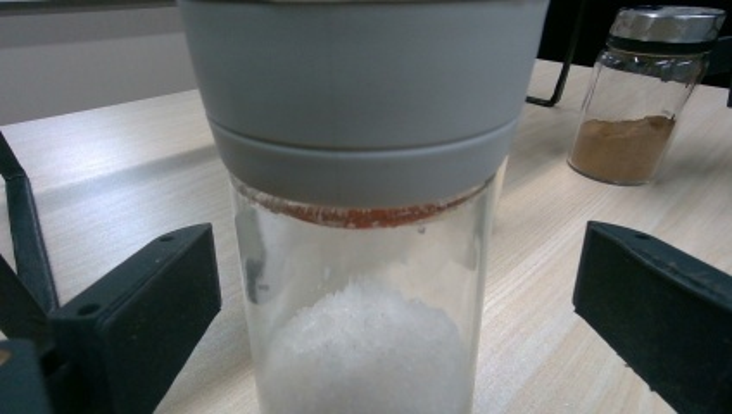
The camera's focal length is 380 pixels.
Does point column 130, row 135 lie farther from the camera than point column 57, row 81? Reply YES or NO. NO
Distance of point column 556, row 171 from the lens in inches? 11
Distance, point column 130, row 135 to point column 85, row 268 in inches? 8
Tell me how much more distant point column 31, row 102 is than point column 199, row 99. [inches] 31
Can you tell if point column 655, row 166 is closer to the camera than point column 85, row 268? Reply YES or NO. NO
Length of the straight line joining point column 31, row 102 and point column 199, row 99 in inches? 48
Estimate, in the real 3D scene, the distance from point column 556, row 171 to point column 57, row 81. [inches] 62
